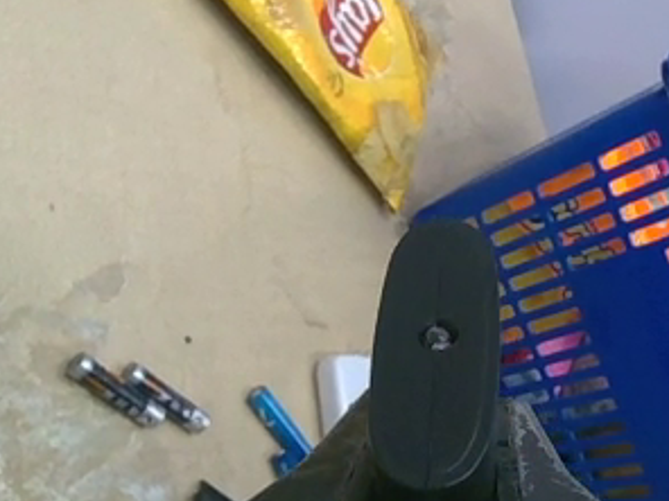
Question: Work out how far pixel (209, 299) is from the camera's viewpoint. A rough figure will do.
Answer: 43cm

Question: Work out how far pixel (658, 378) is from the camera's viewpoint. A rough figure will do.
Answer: 51cm

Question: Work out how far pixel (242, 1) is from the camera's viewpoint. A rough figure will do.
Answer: 48cm

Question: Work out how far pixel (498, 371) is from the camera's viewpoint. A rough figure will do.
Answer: 10cm

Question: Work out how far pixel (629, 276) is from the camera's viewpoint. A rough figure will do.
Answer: 50cm

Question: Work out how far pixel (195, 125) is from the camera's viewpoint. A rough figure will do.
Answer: 46cm

